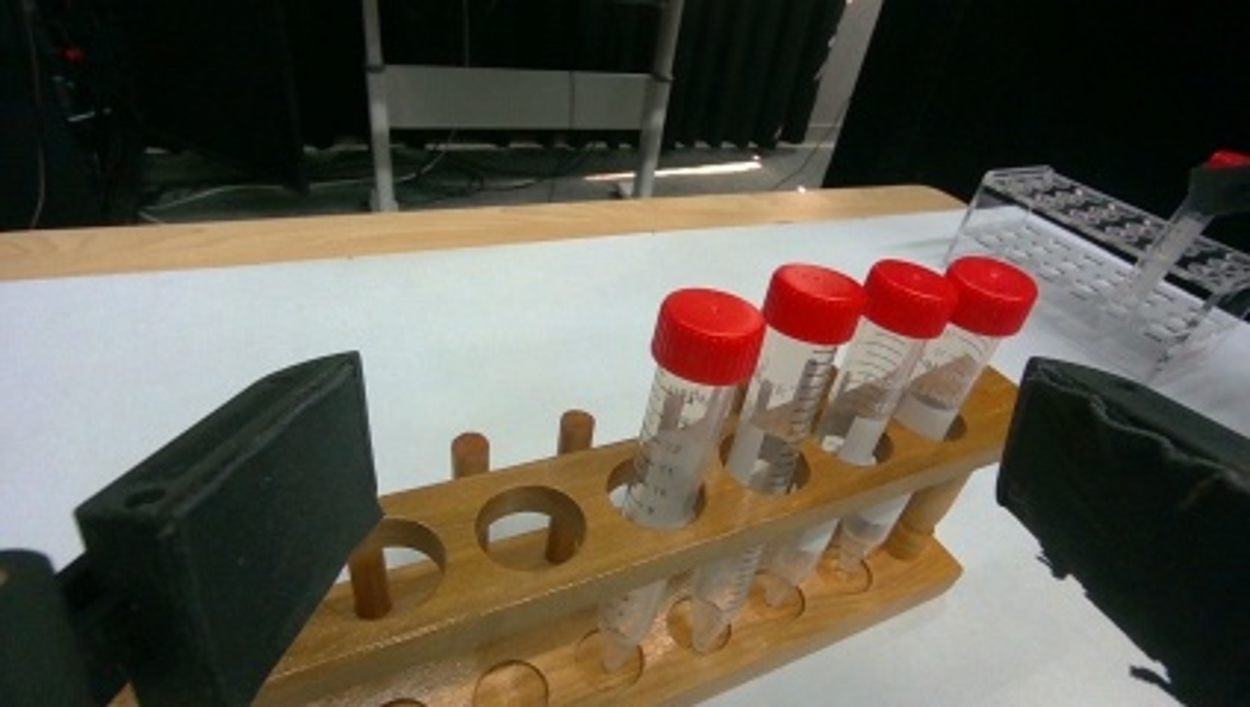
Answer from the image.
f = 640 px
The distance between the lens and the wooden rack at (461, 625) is 4.6 in.
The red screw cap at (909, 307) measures 0.7 in across.
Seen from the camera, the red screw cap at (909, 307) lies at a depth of 5.7 in.
